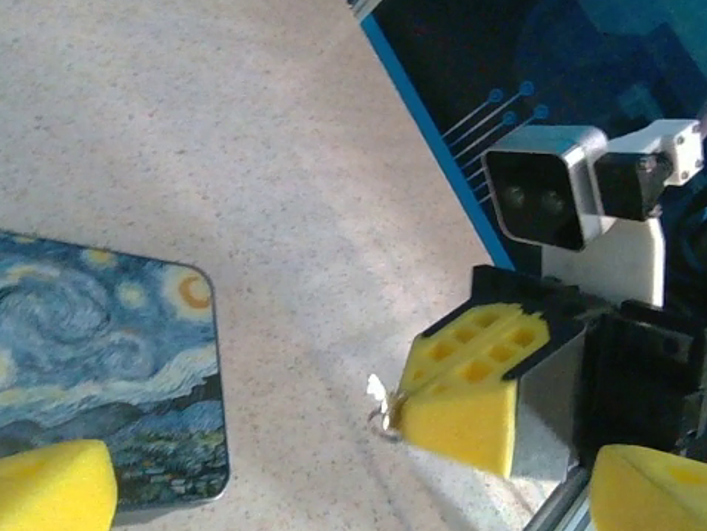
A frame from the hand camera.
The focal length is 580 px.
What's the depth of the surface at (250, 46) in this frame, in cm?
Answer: It's roughly 60.6 cm from the lens.
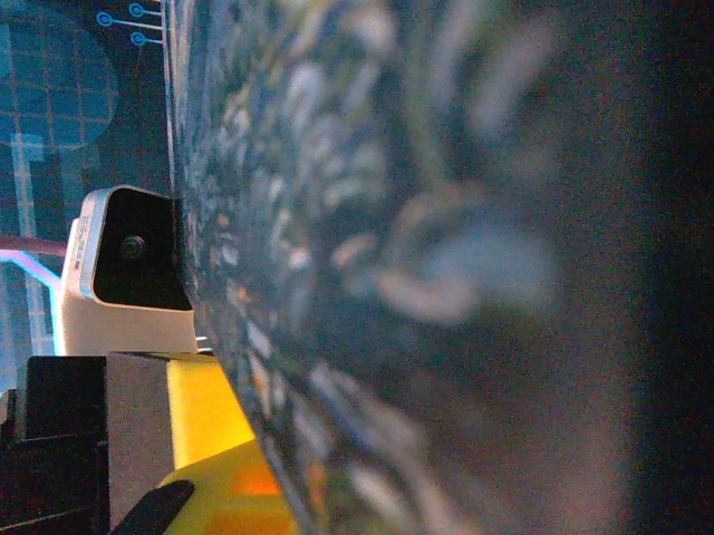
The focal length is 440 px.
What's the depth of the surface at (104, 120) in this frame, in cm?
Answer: It's roughly 59.4 cm from the lens.
